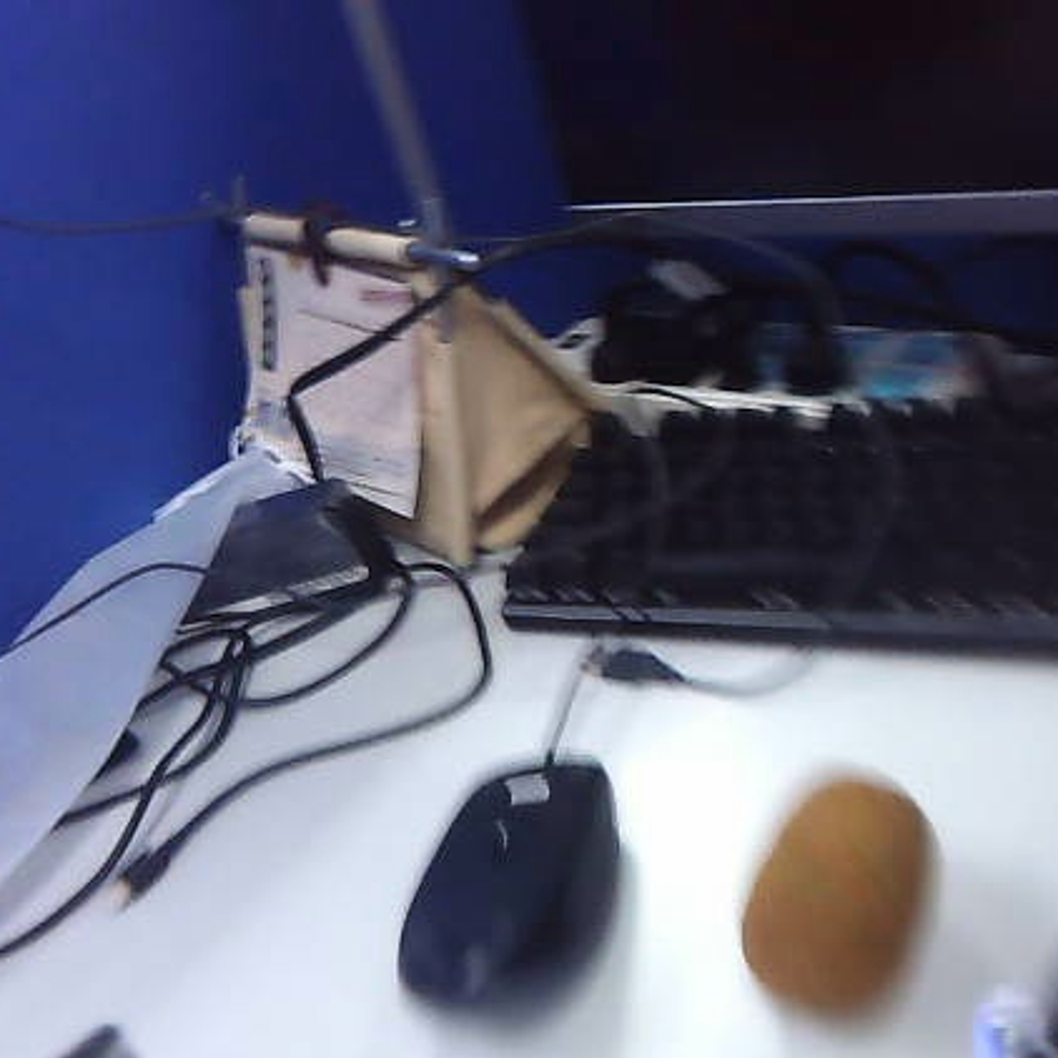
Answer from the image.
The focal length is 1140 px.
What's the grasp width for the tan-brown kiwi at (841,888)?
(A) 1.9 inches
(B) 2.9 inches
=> (A) 1.9 inches
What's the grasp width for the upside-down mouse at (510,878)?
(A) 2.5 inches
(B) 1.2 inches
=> (A) 2.5 inches
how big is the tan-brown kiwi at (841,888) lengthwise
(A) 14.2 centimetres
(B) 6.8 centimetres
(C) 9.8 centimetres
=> (B) 6.8 centimetres
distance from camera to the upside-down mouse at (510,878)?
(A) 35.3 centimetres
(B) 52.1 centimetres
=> (A) 35.3 centimetres
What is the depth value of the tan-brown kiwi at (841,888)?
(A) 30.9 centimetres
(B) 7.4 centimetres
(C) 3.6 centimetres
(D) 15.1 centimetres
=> (A) 30.9 centimetres
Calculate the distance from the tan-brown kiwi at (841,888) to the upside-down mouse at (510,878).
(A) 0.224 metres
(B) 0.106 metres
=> (B) 0.106 metres
